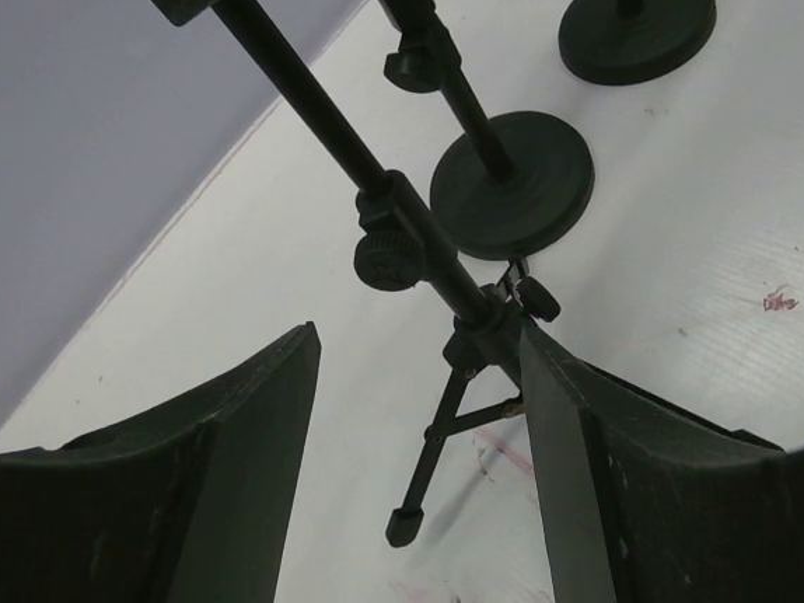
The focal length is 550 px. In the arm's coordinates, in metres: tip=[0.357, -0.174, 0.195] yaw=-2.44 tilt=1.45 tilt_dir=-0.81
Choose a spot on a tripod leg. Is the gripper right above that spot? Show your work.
Tripod leg: pixel (405, 519)
Where the gripper would land: (568, 474)
Error right in the picture: about -0.081 m
Error up in the picture: about -0.020 m
Picture right, in the arm's axes = (cos(yaw), sin(yaw)) = (cos(-2.44), sin(-2.44)) = (-0.764, -0.645)
Picture up, in the arm's axes = (-sin(yaw), cos(yaw)) = (0.645, -0.764)
Move = error right * picture right + error up * picture up = -0.081 * (-0.764, -0.645) + (-0.020) * (0.645, -0.764) = (0.049, 0.068) m
Goal = tip + move = (0.357, -0.174) + (0.049, 0.068) = (0.406, -0.106) m
Distance to move = sqrt(0.049^2 + 0.068^2) = 0.084 m
Lined up (within 0.02 m)? 0.084 >= 0.02, so no
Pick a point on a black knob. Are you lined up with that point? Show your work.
Black knob: pixel (390, 258)
Where the gripper would land: (568, 474)
Error right in the picture: about -0.011 m
Error up in the picture: about 0.030 m
Picture right, in the arm's axes = (cos(yaw), sin(yaw)) = (cos(-2.44), sin(-2.44)) = (-0.764, -0.645)
Picture up, in the arm's axes = (-sin(yaw), cos(yaw)) = (0.645, -0.764)
Move = error right * picture right + error up * picture up = -0.011 * (-0.764, -0.645) + 0.030 * (0.645, -0.764) = (0.028, -0.016) m
Goal = tip + move = (0.357, -0.174) + (0.028, -0.016) = (0.385, -0.190) m
Distance to move = sqrt(0.028^2 + (-0.016)^2) = 0.032 m
Lined up (within 0.02 m)? 0.032 >= 0.02, so no
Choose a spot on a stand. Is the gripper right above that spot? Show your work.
Stand: pixel (645, 20)
Where the gripper would land: (568, 474)
Error right in the picture: about 0.098 m
Error up in the picture: about 0.296 m
Picture right, in the arm's axes = (cos(yaw), sin(yaw)) = (cos(-2.44), sin(-2.44)) = (-0.764, -0.645)
Picture up, in the arm's axes = (-sin(yaw), cos(yaw)) = (0.645, -0.764)
Move = error right * picture right + error up * picture up = 0.098 * (-0.764, -0.645) + 0.296 * (0.645, -0.764) = (0.116, -0.289) m
Goal = tip + move = (0.357, -0.174) + (0.116, -0.289) = (0.473, -0.463) m
Distance to move = sqrt(0.116^2 + (-0.289)^2) = 0.311 m
Lined up (within 0.02 m)? 0.311 >= 0.02, so no
